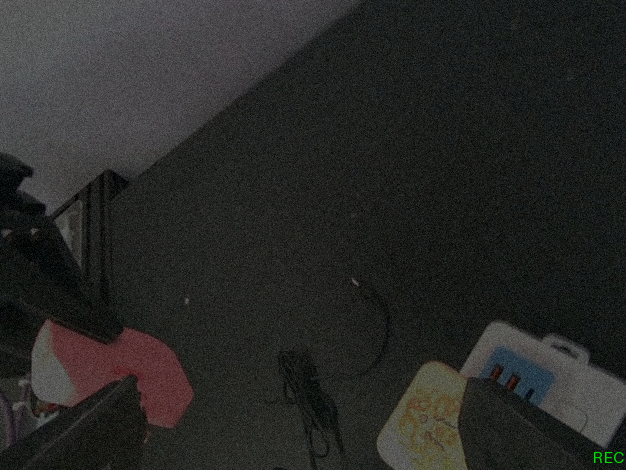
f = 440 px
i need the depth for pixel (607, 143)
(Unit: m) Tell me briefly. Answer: 0.324m from the camera.
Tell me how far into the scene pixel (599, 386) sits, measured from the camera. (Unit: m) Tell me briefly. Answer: Its depth is about 0.236m.
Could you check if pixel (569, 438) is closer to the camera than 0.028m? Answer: No.
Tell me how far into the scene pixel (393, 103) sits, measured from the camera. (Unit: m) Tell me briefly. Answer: I'd estimate 0.446m.
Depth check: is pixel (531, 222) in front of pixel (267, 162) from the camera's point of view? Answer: Yes.
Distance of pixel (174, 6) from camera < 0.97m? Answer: Yes.
